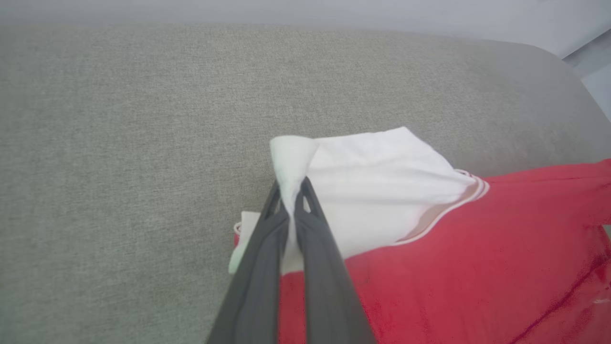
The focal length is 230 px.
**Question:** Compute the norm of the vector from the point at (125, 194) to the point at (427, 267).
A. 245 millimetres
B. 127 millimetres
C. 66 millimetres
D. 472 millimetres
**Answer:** A. 245 millimetres

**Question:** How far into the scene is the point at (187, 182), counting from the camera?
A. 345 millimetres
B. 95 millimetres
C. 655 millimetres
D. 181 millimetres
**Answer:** D. 181 millimetres

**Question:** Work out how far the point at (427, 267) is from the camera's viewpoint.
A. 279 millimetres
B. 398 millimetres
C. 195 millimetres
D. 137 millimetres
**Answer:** C. 195 millimetres

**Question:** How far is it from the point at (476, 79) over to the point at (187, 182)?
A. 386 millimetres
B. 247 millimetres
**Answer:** A. 386 millimetres

